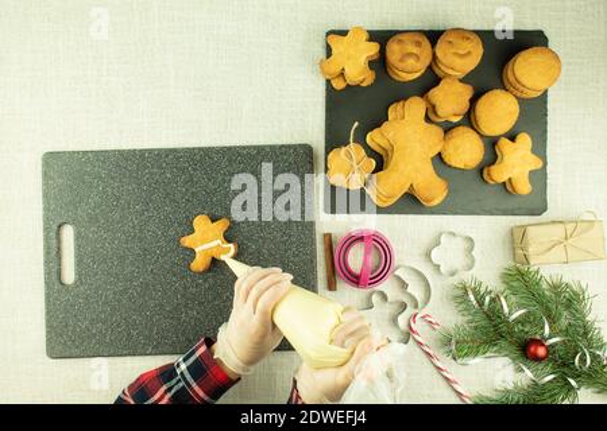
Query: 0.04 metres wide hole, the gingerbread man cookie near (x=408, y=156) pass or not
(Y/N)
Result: N
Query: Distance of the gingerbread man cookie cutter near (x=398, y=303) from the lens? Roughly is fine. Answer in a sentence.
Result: The estimated depth of the gingerbread man cookie cutter near (x=398, y=303) from the camera is 1.2 metres.
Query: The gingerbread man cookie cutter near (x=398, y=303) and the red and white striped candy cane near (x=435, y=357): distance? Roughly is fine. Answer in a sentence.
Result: distance from the gingerbread man cookie cutter near (x=398, y=303) to the red and white striped candy cane near (x=435, y=357) is roughly 0.1 metres
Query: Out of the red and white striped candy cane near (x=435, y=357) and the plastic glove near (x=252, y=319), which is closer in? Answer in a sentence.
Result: Between the red and white striped candy cane near (x=435, y=357) and the plastic glove near (x=252, y=319), the one more in the foreground is the plastic glove.
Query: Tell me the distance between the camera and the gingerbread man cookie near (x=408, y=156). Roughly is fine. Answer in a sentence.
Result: The gingerbread man cookie near (x=408, y=156) has a depth from the camera of 1.2 metres.
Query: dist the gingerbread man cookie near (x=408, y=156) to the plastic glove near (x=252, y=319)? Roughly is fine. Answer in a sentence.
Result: The plastic glove near (x=252, y=319) lies at a distance from the gingerbread man cookie near (x=408, y=156) of about 0.3 metres.
